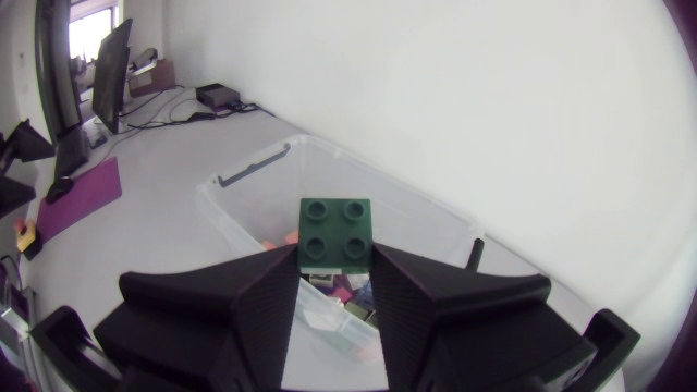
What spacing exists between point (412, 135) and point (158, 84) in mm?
2058

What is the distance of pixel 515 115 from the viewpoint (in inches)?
14.28

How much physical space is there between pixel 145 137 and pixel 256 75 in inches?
18.50

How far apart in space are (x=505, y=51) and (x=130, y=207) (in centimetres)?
82.8

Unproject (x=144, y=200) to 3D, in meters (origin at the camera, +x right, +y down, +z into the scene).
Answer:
(-0.440, 0.040, 0.435)

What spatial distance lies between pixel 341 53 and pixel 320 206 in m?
0.570

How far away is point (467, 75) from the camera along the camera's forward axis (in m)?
0.396

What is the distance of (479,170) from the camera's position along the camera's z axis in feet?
1.503

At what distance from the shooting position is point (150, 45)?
1.581 m

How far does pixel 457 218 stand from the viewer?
25.0cm

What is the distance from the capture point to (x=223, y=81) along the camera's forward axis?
1.018 m

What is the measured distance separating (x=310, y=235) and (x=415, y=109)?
0.478 m

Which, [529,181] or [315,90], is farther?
[315,90]

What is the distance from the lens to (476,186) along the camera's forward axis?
0.475 metres

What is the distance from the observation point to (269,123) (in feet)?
2.597

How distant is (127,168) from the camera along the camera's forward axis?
0.514m

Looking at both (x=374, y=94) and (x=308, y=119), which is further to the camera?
(x=308, y=119)

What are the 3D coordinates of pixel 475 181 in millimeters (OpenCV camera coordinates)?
(292, -5, 473)

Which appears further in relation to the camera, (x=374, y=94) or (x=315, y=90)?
(x=315, y=90)

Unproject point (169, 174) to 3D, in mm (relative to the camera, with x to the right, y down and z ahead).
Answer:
(-425, -22, 518)

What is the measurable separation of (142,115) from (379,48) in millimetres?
991

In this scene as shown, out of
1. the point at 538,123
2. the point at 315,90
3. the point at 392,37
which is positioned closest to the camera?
the point at 538,123

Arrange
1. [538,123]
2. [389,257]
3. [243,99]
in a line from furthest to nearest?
[243,99]
[538,123]
[389,257]
